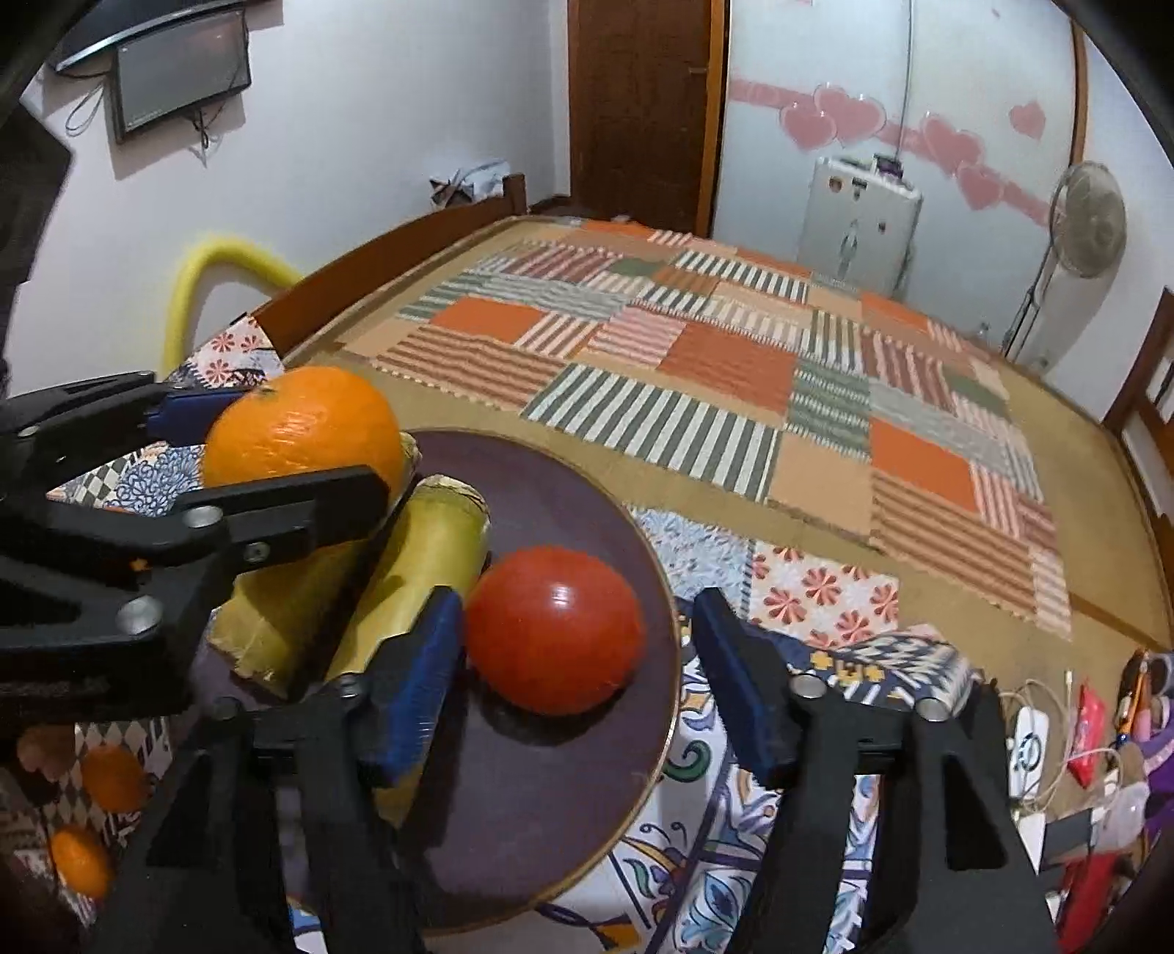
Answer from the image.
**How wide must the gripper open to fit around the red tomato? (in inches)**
around 1.9 inches

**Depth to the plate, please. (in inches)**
around 4.1 inches

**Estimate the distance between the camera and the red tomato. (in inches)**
around 4.2 inches

